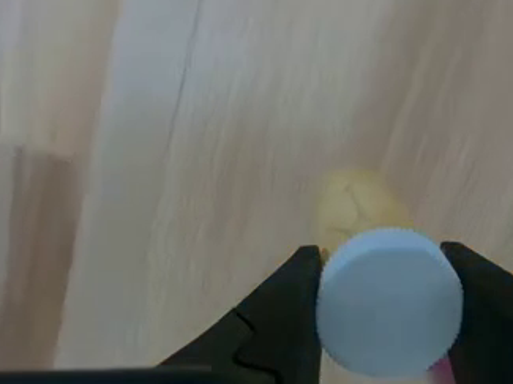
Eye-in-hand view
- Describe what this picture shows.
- A black gripper is around a round, pale cap-like object with a ridged edge, with a blurry yellowish item beside it, above a light wood-grain surface.
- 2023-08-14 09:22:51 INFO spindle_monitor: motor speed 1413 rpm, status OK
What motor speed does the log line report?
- 1413 rpm
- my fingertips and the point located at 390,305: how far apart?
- 2.2 centimetres.
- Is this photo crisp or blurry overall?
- Somewhat blurry
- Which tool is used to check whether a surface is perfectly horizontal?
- A spirit level
